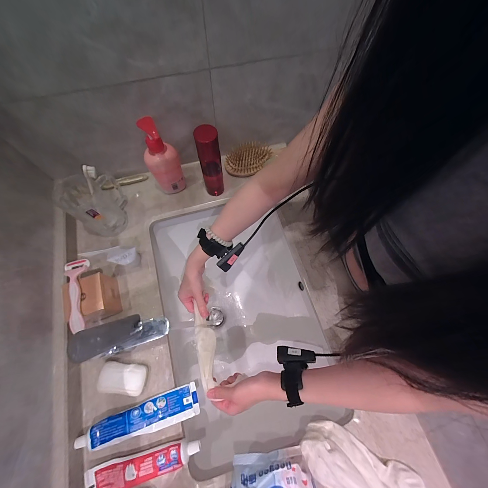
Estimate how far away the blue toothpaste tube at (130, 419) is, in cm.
37.5
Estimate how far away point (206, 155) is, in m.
0.460
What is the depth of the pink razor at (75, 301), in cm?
39.1
